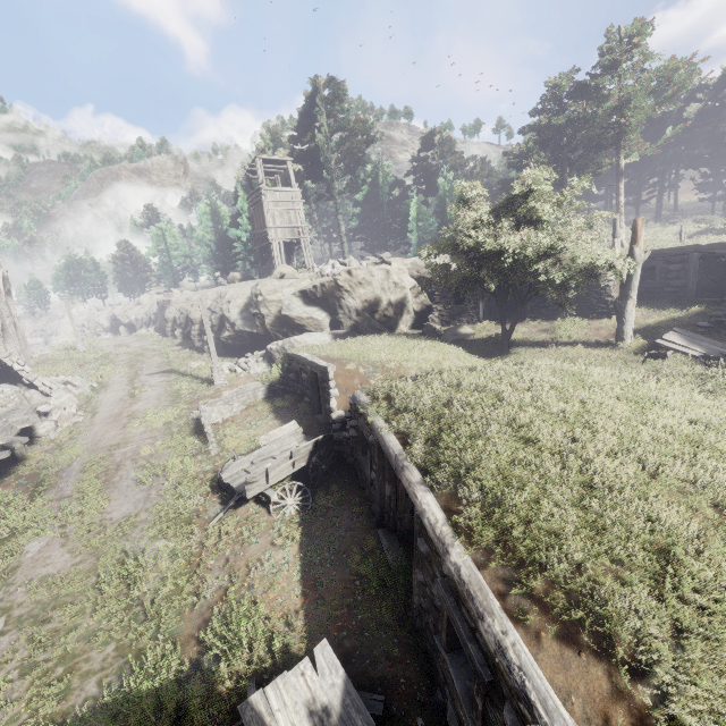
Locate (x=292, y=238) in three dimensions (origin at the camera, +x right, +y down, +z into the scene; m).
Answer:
(-5.68, -9.95, 29.08)

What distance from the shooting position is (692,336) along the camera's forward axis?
13.1 meters

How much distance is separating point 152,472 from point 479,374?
1100cm

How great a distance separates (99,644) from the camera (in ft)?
22.7

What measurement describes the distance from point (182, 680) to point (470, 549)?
5707 millimetres

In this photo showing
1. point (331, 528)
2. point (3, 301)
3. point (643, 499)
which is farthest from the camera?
point (3, 301)

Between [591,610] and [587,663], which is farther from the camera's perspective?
[591,610]

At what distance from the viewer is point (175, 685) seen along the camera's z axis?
5918 mm

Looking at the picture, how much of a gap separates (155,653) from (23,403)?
14556 millimetres

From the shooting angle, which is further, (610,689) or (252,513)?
(252,513)

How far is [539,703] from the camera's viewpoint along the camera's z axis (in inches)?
126

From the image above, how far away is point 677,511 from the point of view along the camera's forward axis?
4.57 metres

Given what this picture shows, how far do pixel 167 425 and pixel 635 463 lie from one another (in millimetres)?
16024

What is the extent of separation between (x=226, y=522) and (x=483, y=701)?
7.52 m

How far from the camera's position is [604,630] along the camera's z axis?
3502 mm

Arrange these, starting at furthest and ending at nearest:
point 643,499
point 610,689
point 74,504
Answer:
point 74,504, point 643,499, point 610,689

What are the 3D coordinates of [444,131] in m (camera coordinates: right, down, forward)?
(8.01, -22.91, 35.84)

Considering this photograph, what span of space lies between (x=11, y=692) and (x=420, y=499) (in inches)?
310

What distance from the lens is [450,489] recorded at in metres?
5.74

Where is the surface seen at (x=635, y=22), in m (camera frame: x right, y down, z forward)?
(17.40, -21.75, 23.16)

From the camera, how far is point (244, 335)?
2372 cm

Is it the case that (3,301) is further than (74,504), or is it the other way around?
(3,301)

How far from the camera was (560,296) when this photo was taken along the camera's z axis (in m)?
14.3
